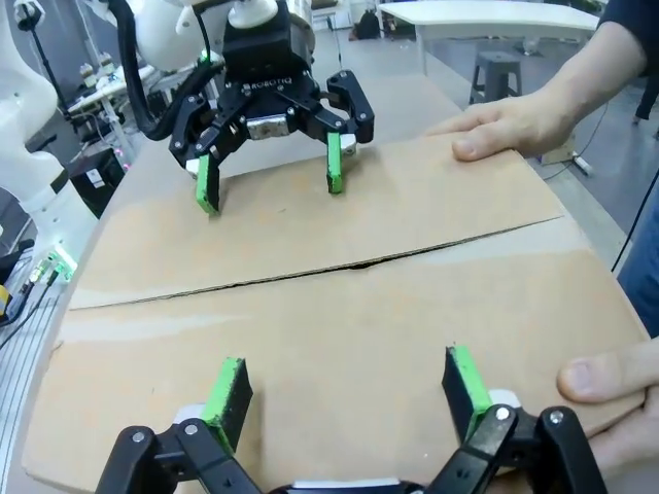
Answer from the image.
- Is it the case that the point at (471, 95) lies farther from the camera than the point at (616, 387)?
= Yes.
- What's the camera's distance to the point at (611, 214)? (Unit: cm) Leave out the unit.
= 145.6
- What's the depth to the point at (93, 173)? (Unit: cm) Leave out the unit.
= 151.3
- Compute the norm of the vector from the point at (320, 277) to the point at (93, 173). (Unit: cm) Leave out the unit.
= 177.9
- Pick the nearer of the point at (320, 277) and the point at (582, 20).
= point at (320, 277)
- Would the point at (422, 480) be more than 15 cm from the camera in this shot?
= No.
